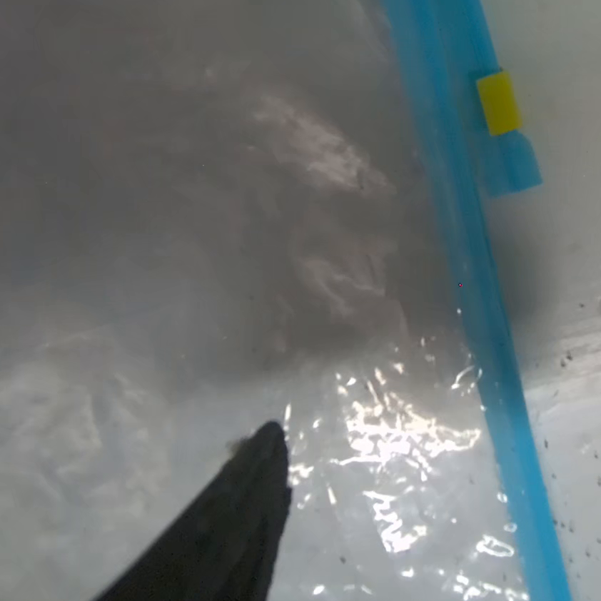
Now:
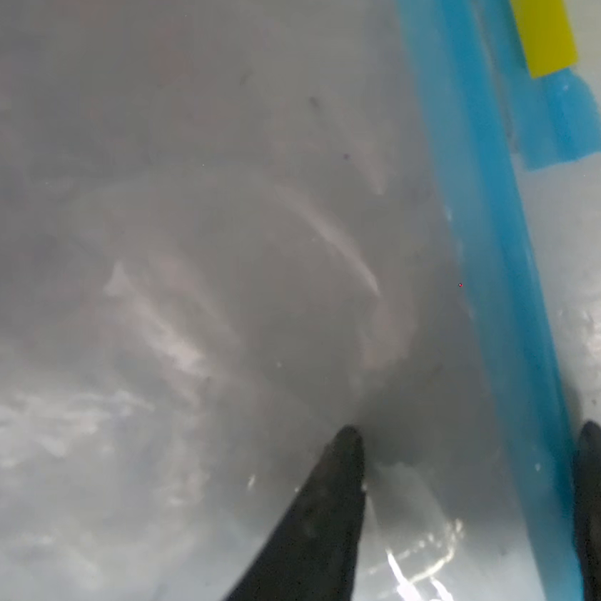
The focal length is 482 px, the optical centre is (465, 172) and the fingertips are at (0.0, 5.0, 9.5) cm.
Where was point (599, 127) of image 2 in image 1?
[537, 169]
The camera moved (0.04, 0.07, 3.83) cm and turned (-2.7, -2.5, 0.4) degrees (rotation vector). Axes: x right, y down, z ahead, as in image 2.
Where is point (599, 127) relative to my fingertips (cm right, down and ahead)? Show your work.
In image 1: (537, 169)
Lens distortion: small
With the camera's turn undone = (537, 169) rotated by (2.7, 2.5, -0.4) degrees = (559, 146)
Parallax in x = 559 - 599 = -40 px
Pixels from centre = 559 - 465 = 94 px
Depth = (focal length * move right - pixels from centre * move ahead) / parallax = (482 * 0.04 - 94 * 3.83) / (-40) = (19.28 - 360.02) / (-40) = -340.74 / (-40) = 8.5 cm
Right of the camera = (x - centre x) * depth / focal length = (599 - 465) * 8.5 / 482 = 2.4 cm
Down from the camera = (y - centre y) * depth / focal length = (127 - 172) * 8.5 / 482 = -0.8 cm
From the fingertips = (right, down, depth) - fingertips = (2.4, -0.8, 8.5) - (0.0, 5.0, 9.5) = (2.4, -5.8, -1.0) cm
Between the fingers? no
